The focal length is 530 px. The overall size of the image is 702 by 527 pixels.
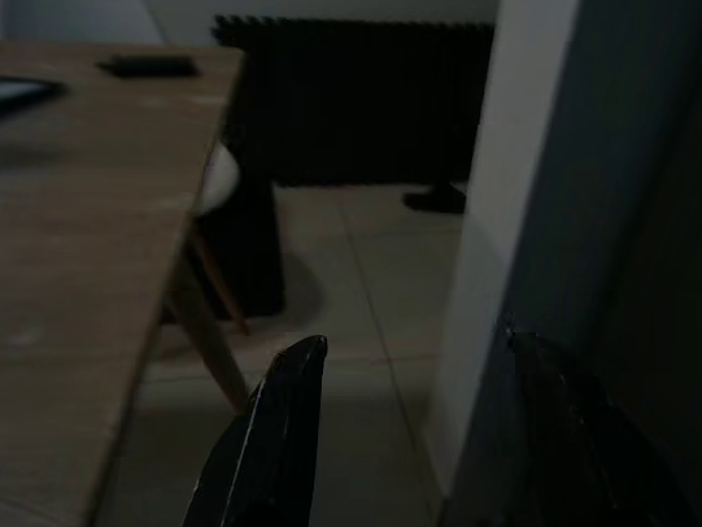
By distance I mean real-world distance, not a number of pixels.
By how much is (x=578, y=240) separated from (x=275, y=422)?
53.2 cm

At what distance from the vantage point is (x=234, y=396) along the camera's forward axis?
0.817 meters

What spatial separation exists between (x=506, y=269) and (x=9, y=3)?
1.076 metres

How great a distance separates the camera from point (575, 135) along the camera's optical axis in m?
0.475

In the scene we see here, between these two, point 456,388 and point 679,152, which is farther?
point 456,388

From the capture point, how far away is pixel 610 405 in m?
0.083

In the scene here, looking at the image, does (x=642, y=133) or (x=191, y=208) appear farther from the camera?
(x=642, y=133)

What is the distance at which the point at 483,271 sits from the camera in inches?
24.86

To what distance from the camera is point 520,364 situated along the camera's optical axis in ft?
0.320

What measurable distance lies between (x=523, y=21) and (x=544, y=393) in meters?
0.500

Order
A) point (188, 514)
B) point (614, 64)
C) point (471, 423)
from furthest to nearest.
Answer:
1. point (471, 423)
2. point (614, 64)
3. point (188, 514)

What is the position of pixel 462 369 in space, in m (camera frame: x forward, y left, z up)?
(0.723, -0.155, -0.147)

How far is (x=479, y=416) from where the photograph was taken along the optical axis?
2.348ft

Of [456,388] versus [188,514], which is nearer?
[188,514]

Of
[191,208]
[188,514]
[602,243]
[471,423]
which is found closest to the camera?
[188,514]

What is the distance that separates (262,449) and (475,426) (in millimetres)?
709

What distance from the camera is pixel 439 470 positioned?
853 millimetres

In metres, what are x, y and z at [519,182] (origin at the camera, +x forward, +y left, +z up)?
(0.525, -0.170, 0.081)

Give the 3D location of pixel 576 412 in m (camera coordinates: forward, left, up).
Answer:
(0.077, -0.034, -0.022)

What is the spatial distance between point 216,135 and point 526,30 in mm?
309

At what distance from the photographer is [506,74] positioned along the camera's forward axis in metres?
0.538

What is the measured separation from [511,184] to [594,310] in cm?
19.1

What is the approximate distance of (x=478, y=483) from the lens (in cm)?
79.3
